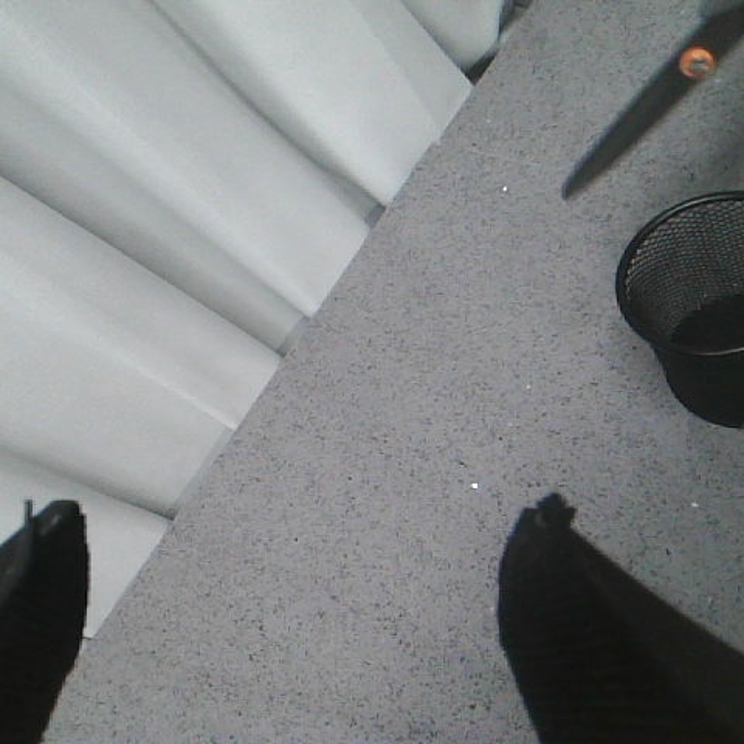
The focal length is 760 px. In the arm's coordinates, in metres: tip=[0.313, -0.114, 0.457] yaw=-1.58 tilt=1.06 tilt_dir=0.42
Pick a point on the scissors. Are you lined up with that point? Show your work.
Scissors: pixel (688, 65)
Where the gripper would land if it went straight down: below the image
Offset right in the image: about 0.077 m
Offset up in the image: about 0.209 m
Image right, in the arm's axes = (cos(yaw), sin(yaw)) = (cos(-1.58), sin(-1.58)) = (-0.009, -1.000)
Image up, in the arm's axes = (-sin(yaw), cos(yaw)) = (1.000, -0.009)
Move = offset right * image right + offset up * image up = 0.077 * (-0.009, -1.000) + 0.209 * (1.000, -0.009) = (0.208, -0.079) m
Goal = tip + move = (0.313, -0.114) + (0.208, -0.079) = (0.521, -0.193) m
Length of the move = sqrt(0.208^2 + (-0.079)^2) = 0.222 m
Lined up (within 0.02 m)? 0.222 >= 0.02, so no
